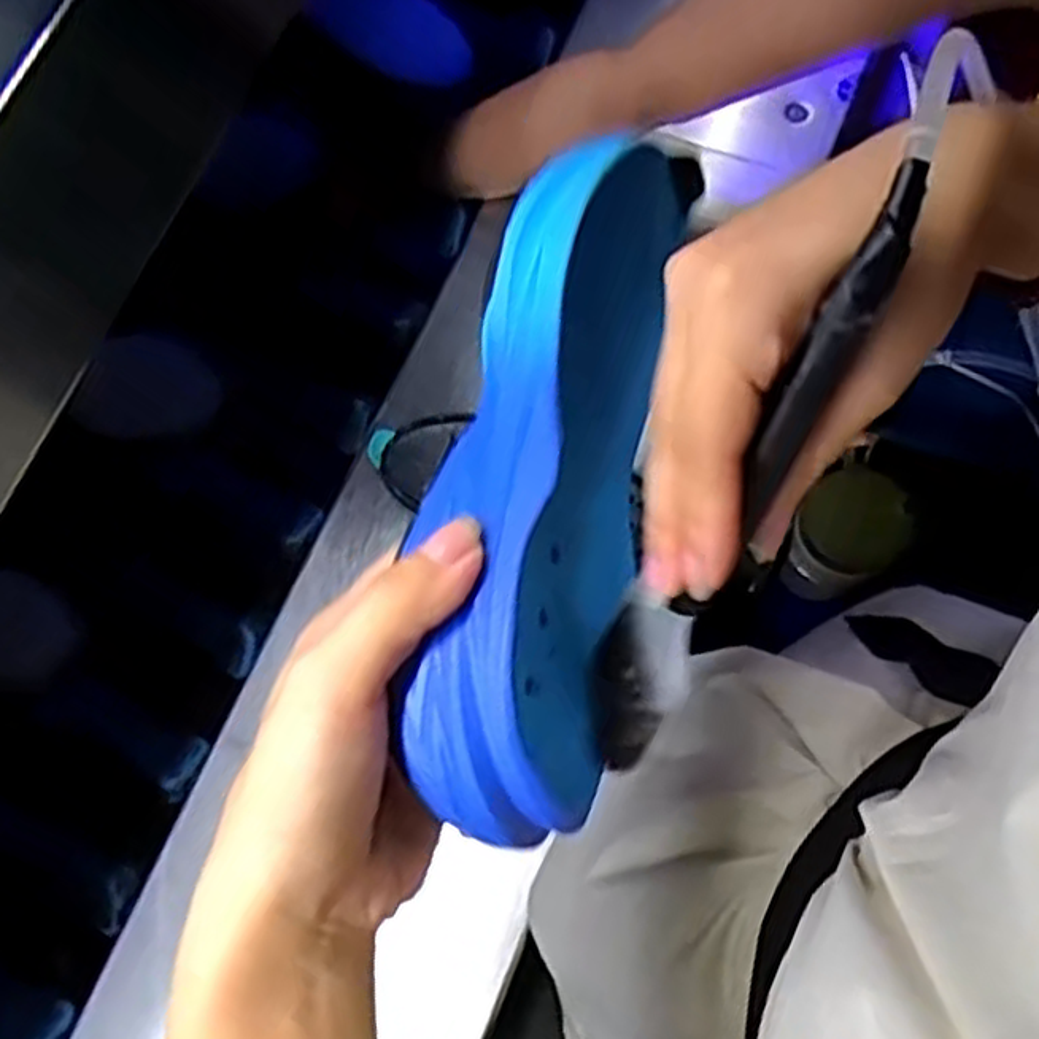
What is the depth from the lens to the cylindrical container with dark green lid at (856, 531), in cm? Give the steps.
Edge pixels: (788, 590), (896, 482)
Actual span parallel to the image plane ≈ 11.9 cm
Span in the image = √((896 − 788)² + (590 − 482)²) = 153 px
Focal length ≈ 990 px
Depth = focal length × actual span / span in the image = 990 × 11.9 / 153 = 77.0 cm
